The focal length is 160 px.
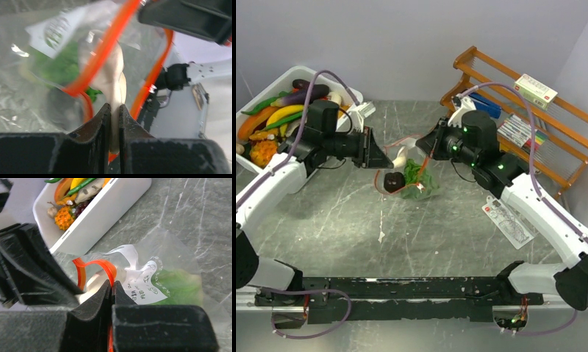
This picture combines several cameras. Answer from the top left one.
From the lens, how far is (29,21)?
1.148 ft

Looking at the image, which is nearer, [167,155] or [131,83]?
[167,155]

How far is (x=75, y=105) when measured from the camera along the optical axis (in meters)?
0.39

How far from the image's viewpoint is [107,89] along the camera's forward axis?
0.488ft

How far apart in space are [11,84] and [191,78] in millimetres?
474

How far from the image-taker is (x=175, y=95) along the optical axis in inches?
28.31

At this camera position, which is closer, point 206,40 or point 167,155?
point 167,155

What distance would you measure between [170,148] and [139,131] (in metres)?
0.05

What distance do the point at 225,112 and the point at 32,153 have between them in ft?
4.47

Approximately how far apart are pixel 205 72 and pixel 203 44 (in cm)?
32.0

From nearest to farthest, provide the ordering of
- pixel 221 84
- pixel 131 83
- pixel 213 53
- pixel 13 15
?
pixel 13 15 → pixel 131 83 → pixel 213 53 → pixel 221 84

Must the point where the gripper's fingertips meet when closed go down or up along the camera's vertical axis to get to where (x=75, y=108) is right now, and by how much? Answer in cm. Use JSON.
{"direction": "down", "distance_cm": 3.4}

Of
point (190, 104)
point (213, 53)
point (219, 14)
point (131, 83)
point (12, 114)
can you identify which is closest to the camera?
point (219, 14)

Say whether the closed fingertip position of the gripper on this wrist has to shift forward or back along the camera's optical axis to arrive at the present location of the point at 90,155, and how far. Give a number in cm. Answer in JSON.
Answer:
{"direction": "back", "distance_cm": 9.9}

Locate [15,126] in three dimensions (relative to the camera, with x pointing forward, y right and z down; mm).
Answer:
(305, -192, 76)

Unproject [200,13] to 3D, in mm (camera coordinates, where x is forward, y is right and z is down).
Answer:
(139, 77, -67)

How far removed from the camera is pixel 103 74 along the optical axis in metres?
0.15

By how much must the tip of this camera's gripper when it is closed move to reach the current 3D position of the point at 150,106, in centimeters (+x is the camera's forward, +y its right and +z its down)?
(41.8, 12.8, 5.4)

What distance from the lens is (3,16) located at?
0.32 meters

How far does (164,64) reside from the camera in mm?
688

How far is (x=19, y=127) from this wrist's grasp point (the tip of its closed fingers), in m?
0.25

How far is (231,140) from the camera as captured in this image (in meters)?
1.20

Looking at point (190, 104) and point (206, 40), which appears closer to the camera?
point (206, 40)

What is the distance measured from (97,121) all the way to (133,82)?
1.487ft

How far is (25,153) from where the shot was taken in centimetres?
3.3

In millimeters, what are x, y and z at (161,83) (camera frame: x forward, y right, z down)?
(555, 162, -11)

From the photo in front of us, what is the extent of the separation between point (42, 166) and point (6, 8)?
0.40 metres
